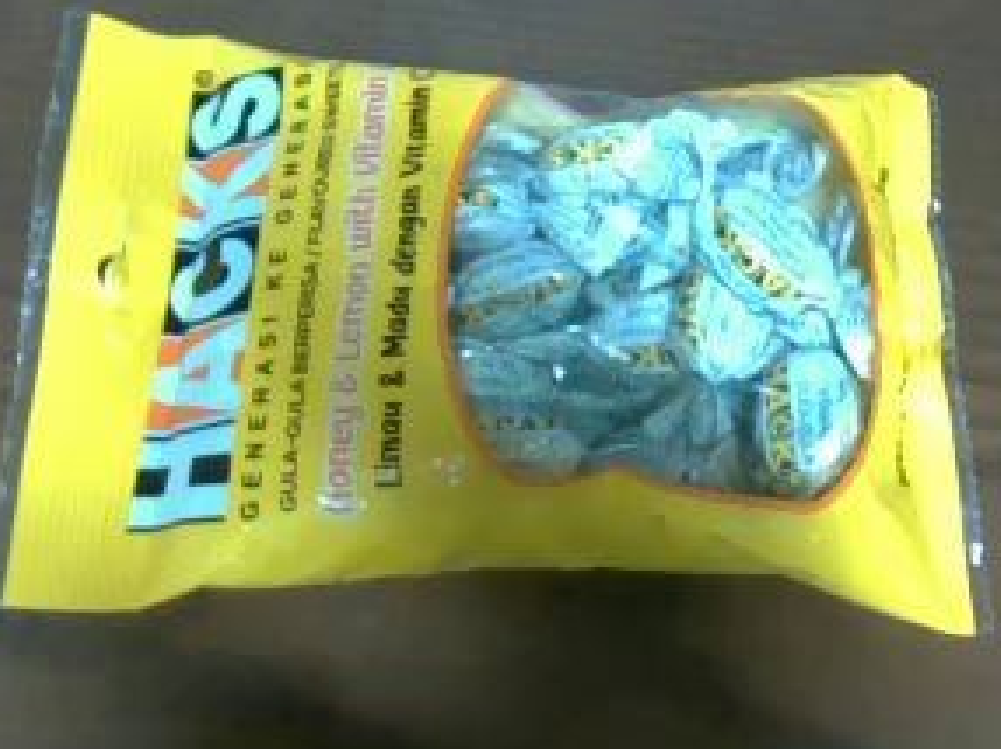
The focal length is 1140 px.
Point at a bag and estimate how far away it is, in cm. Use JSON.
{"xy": [463, 323], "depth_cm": 18.6}
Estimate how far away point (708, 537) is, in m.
0.19
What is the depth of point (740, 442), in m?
0.19
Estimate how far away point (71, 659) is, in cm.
19.6
